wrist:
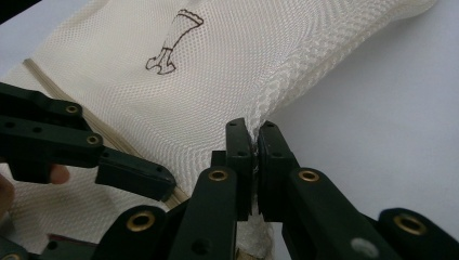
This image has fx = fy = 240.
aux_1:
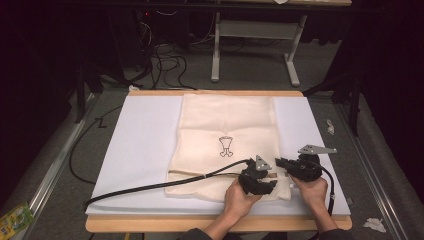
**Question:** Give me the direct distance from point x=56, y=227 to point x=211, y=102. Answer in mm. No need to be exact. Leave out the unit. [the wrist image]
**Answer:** 137

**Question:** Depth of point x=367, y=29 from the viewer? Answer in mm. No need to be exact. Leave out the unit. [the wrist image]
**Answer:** 132

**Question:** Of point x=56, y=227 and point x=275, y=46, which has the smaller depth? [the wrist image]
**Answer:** point x=56, y=227

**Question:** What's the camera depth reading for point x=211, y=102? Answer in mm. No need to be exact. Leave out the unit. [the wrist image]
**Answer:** 193

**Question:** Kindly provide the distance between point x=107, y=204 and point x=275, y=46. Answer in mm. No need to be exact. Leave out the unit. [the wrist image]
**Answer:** 166

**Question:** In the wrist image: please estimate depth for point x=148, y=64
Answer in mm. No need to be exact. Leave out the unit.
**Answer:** 241

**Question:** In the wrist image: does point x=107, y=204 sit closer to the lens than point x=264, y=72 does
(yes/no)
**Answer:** yes

